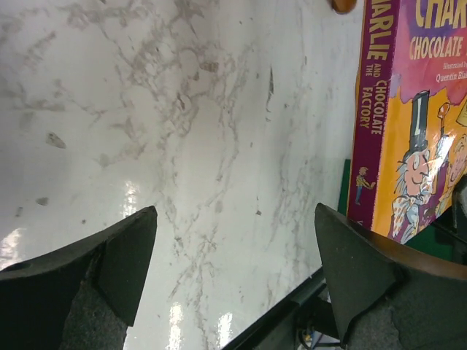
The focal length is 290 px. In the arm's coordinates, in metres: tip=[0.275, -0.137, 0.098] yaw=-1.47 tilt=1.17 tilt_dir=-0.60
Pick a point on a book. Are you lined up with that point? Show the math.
Book: pixel (409, 157)
Spot straight below the gripper: (127, 196)
Offset right in the image: about 0.028 m
Offset up in the image: about 0.029 m
Image right, in the arm's axes = (cos(yaw), sin(yaw)) = (cos(-1.47), sin(-1.47)) = (0.101, -0.995)
Image up, in the arm's axes = (-sin(yaw), cos(yaw)) = (0.995, 0.101)
Move = offset right * image right + offset up * image up = 0.028 * (0.101, -0.995) + 0.029 * (0.995, 0.101) = (0.032, -0.025) m
New position = tip + move = (0.275, -0.137) + (0.032, -0.025) = (0.307, -0.162) m
Length of the move = sqrt(0.032^2 + (-0.025)^2) = 0.041 m
Lined up (within 0.02 m)? 0.041 >= 0.02, so no
